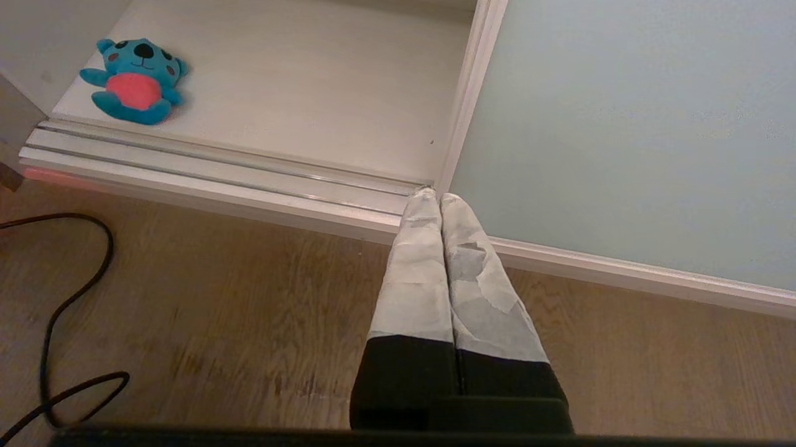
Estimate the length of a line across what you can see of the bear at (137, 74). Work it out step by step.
Real size ≈ 15.6 cm
Edges: (113, 117), (155, 45)
Apparent size = sqrt((155 - 113)^2 + (117 - 45)^2) = 83 px
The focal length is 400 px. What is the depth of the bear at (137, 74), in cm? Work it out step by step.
Depth = focal length * real size / apparent size = 400 * 15.6 / 83 = 75.2 cm
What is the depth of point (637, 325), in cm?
74.2
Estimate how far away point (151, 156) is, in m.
0.733
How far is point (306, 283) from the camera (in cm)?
72.6
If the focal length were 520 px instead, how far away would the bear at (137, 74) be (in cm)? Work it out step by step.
Depth = focal length * real size / apparent size = 520 * 15.6 / 83 = 97.7 cm
